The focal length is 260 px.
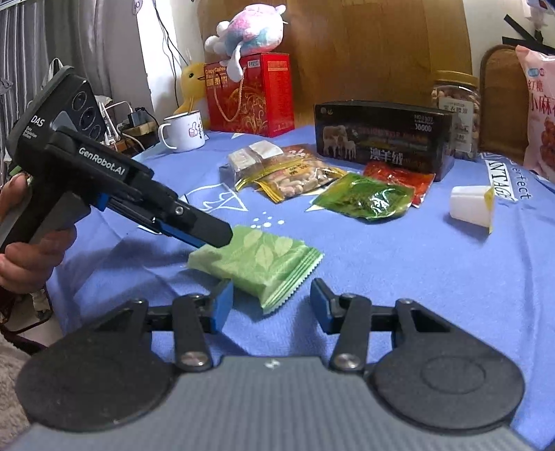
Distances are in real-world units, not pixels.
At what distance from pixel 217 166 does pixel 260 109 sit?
0.222m

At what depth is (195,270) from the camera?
19.7 cm

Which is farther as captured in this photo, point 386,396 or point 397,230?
point 397,230

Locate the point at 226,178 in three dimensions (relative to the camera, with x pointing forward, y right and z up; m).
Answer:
(0.354, -0.071, 0.066)

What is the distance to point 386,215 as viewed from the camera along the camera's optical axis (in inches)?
8.57

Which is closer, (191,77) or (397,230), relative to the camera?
(397,230)

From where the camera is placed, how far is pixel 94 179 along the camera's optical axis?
4.57 inches

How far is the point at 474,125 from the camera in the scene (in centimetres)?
31.6

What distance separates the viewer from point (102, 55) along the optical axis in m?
0.761

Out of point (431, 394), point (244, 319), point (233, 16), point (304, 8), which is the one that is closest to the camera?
point (431, 394)

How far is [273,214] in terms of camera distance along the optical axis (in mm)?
256

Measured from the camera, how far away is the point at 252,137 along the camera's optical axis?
54.4 centimetres

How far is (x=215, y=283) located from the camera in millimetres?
180

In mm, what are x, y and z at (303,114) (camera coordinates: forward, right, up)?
(614, 66, 281)

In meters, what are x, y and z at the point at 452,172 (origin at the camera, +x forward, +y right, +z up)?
(0.296, 0.246, 0.073)

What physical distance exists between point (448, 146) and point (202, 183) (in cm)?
34.3

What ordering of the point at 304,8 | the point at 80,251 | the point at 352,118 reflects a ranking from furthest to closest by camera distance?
1. the point at 304,8
2. the point at 352,118
3. the point at 80,251

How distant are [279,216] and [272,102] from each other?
38.3 centimetres

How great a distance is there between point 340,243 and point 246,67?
48.2cm

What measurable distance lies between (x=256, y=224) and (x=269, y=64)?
0.420 meters

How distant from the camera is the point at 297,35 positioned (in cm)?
50.3

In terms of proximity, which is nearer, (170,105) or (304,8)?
(304,8)

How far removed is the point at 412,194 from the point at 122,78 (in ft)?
3.579
